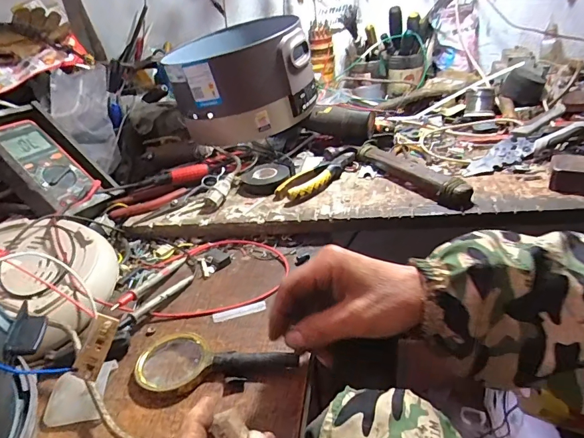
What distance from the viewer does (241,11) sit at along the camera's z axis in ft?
3.316

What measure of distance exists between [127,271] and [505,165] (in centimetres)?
53.9

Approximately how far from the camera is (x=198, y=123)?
68.3cm

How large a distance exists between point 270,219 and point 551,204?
0.344 m

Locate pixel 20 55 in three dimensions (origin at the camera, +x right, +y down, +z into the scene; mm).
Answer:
(-534, -321, 812)

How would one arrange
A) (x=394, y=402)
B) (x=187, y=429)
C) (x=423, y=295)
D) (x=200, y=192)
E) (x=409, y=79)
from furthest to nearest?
(x=409, y=79), (x=200, y=192), (x=394, y=402), (x=423, y=295), (x=187, y=429)

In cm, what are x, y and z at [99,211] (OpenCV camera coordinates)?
(-28.6, -1.1, 61.6)

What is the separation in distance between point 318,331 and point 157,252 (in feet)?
1.028

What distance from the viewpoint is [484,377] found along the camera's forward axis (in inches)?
14.69

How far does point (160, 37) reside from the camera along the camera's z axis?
1.058m

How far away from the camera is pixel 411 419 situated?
1.453 ft

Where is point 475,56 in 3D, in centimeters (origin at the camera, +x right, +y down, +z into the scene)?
(38.8, -34.4, 89.5)

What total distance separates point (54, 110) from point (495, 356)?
797 mm

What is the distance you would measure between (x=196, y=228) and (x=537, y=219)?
1.413ft

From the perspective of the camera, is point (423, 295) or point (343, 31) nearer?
point (423, 295)

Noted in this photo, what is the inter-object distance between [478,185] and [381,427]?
1.102 ft

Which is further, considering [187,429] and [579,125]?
[579,125]

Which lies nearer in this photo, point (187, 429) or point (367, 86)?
point (187, 429)

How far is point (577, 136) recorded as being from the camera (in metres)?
0.631

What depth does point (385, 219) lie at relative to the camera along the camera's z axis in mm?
533

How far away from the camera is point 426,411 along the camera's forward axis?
45.3 cm

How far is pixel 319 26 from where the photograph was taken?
3.210 ft

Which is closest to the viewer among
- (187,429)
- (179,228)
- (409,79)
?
(187,429)
